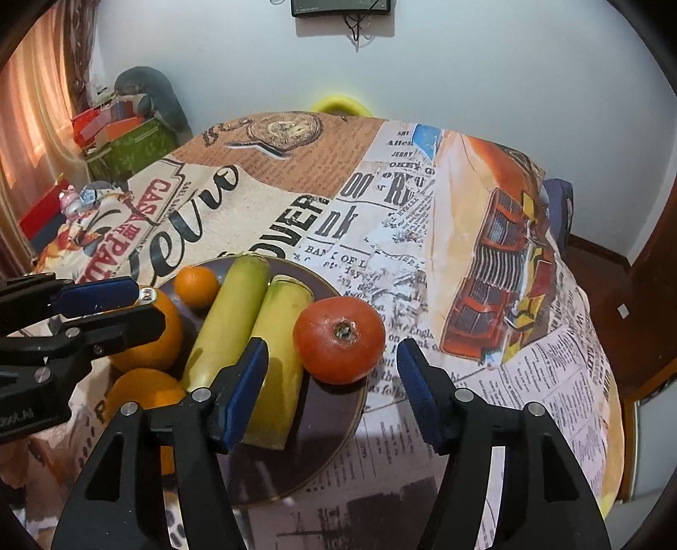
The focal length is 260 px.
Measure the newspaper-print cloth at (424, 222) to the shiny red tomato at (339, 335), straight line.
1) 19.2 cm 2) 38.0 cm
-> 1) 19.2 cm
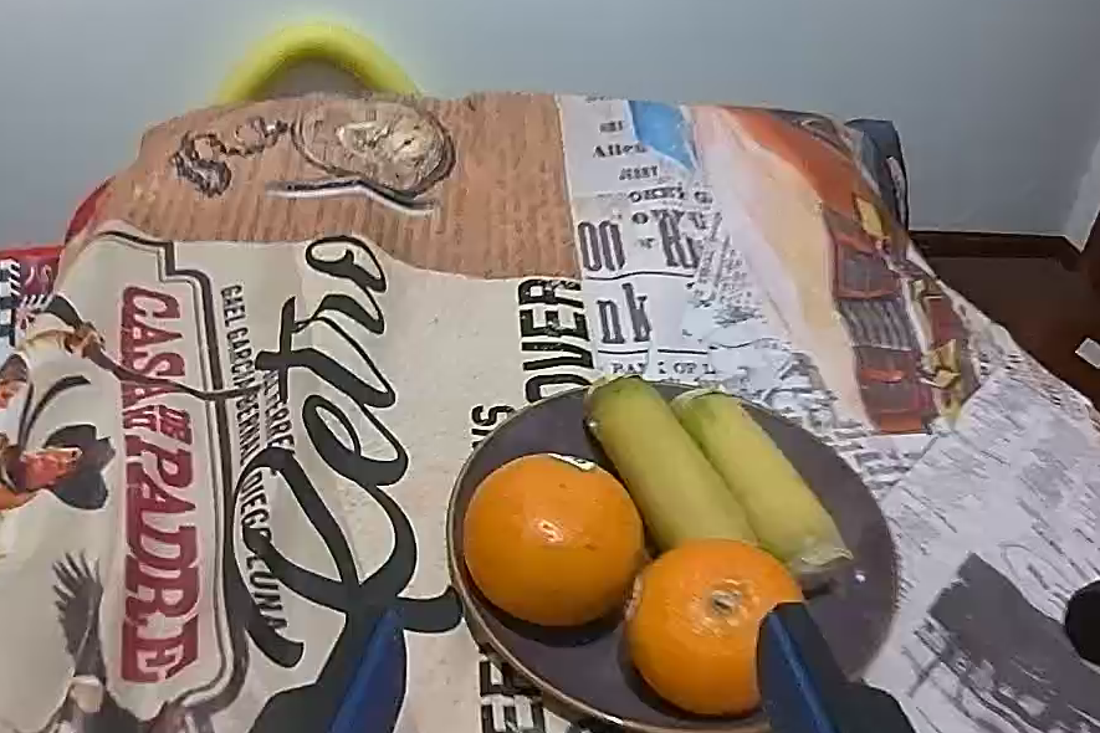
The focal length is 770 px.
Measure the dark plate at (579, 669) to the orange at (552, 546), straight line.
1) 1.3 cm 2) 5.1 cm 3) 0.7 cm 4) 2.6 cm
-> 2) 5.1 cm
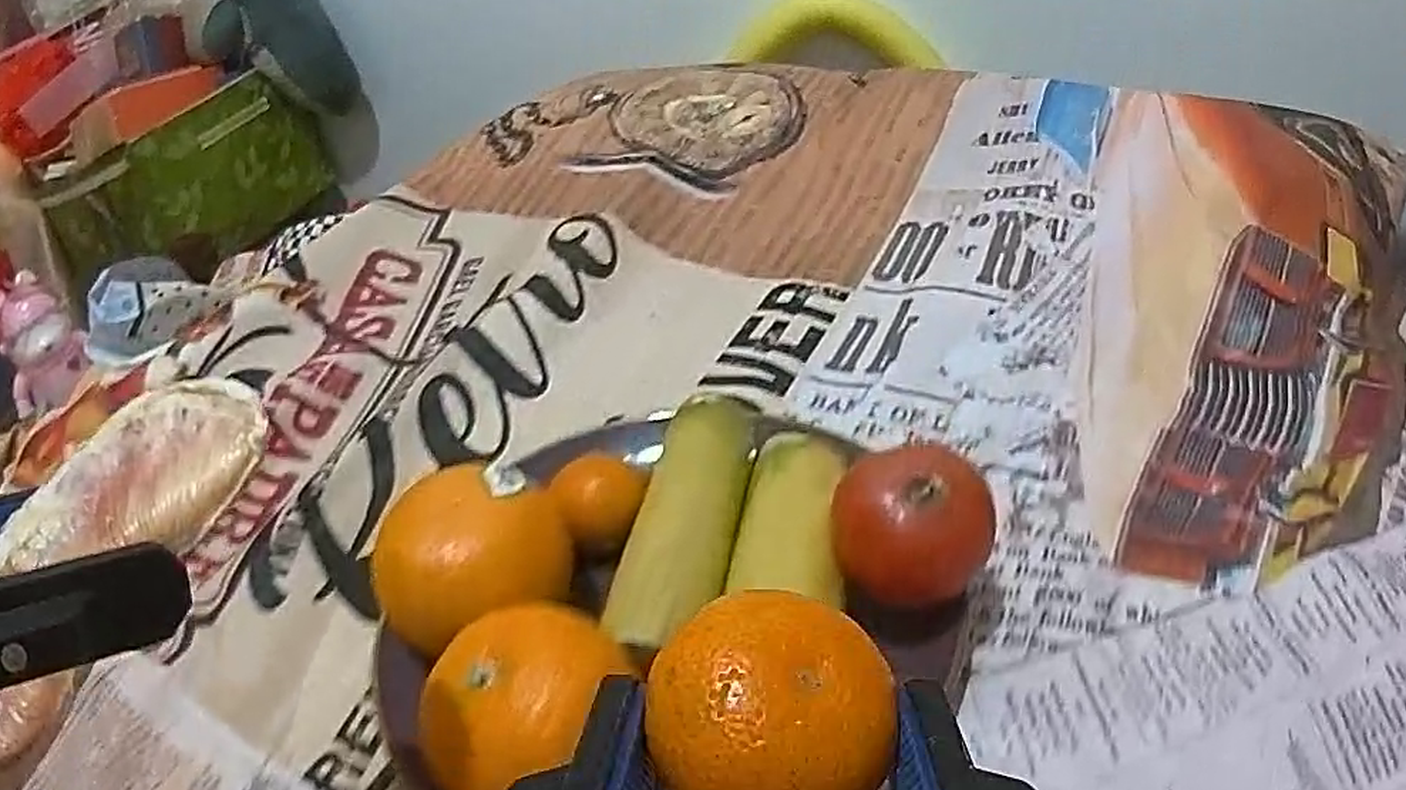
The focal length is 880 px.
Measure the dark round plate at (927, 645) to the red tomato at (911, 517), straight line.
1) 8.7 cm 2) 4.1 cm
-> 2) 4.1 cm
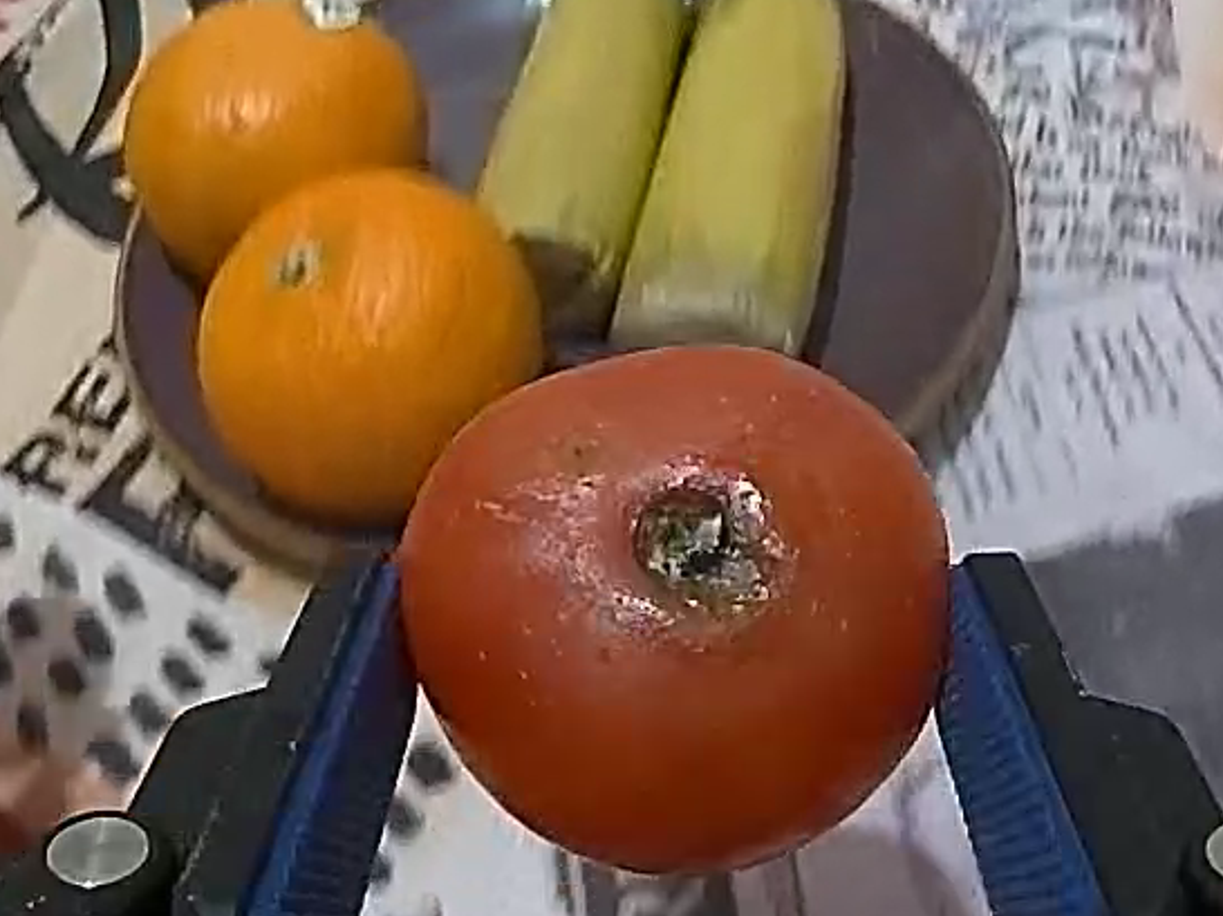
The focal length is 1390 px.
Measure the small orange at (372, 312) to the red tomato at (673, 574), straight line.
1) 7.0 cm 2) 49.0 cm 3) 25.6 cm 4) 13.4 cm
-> 4) 13.4 cm
